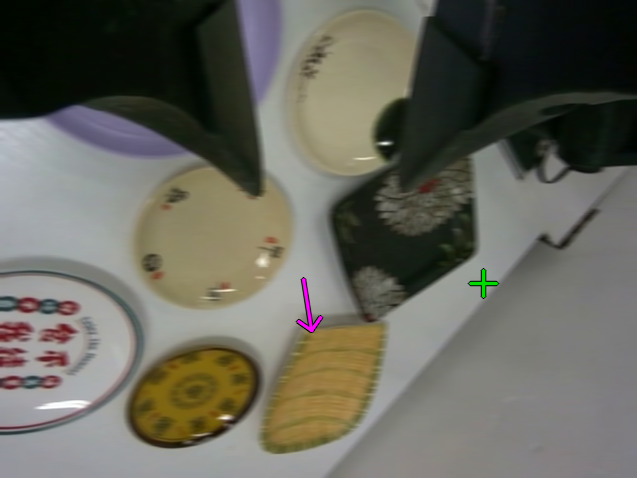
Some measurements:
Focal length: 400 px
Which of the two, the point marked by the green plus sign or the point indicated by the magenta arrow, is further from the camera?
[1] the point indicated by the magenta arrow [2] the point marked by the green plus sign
2
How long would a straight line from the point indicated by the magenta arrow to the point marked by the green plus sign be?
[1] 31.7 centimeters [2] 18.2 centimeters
1
